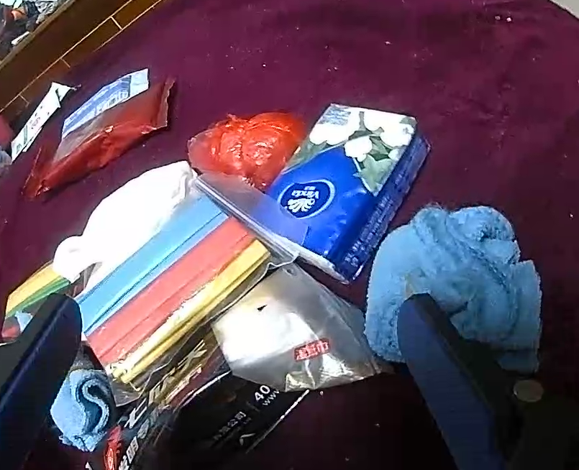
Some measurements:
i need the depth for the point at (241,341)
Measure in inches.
Close to 5.7 in.
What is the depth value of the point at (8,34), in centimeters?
About 105.3 cm.
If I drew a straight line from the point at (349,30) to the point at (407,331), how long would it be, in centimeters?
My estimate is 24.9 cm.
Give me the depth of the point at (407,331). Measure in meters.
0.110 m from the camera.
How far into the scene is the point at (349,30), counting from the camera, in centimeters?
The depth is 29.2 cm.
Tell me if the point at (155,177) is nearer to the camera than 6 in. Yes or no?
no
